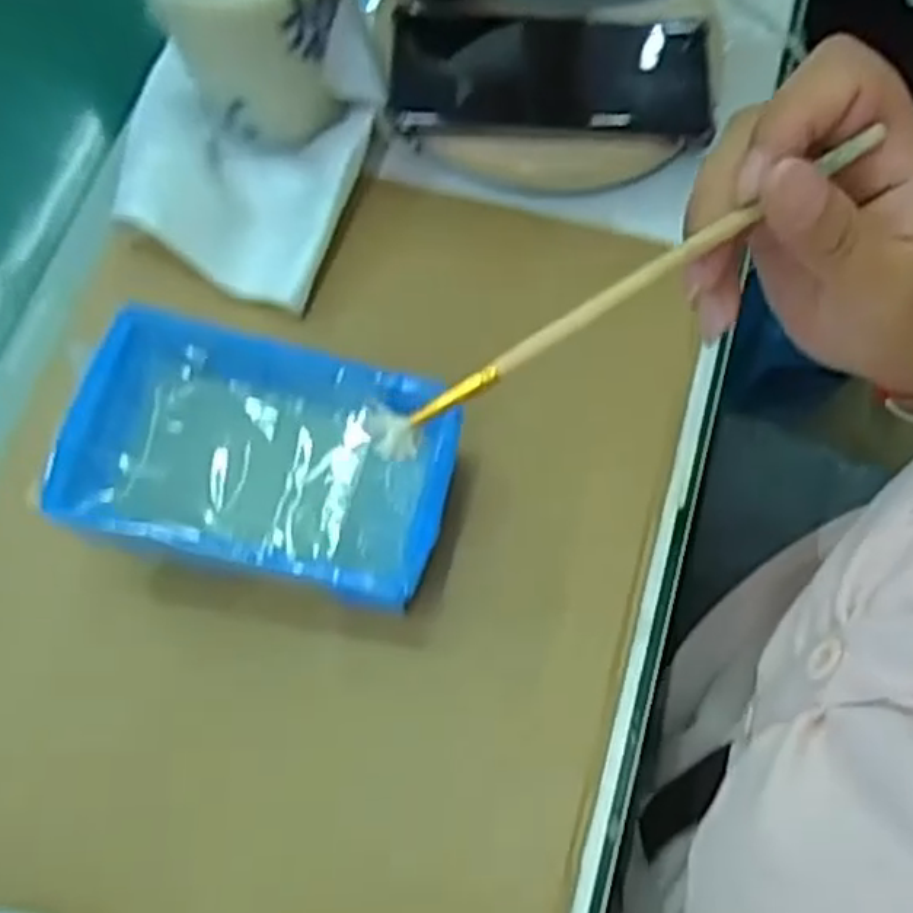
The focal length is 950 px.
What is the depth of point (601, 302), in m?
0.268
